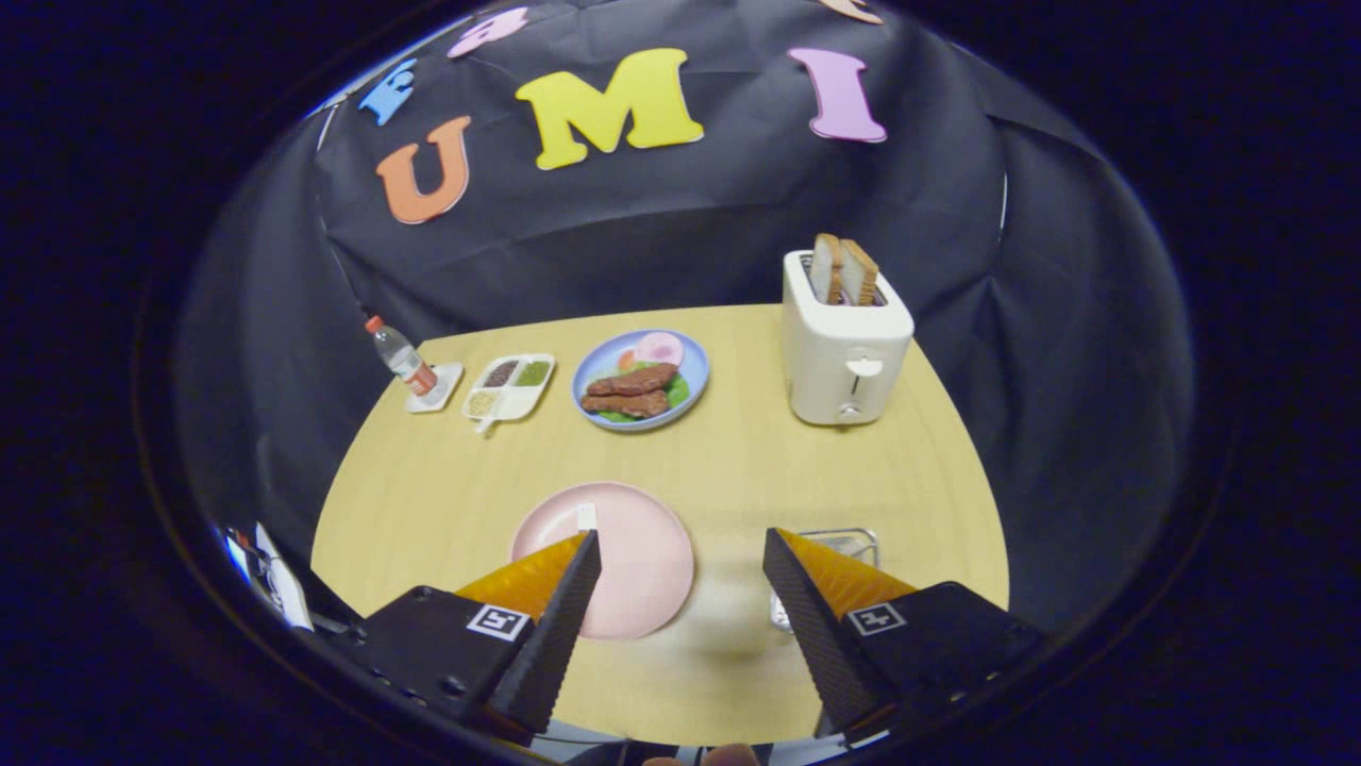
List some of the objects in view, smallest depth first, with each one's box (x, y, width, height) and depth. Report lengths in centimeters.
- pink plate: [510, 482, 184, 157], 29.4 cm
- white toaster: [782, 250, 132, 176], 32.2 cm
- bread slice: [840, 239, 38, 67], 34.0 cm
- bread slice: [809, 233, 34, 71], 35.5 cm
- grilled meat: [582, 389, 88, 29], 43.6 cm
- grilled meat: [587, 363, 90, 34], 46.0 cm
- white divided dish: [463, 353, 93, 68], 49.2 cm
- blue plate: [571, 329, 138, 103], 53.9 cm
- white coaster: [405, 362, 59, 51], 56.6 cm

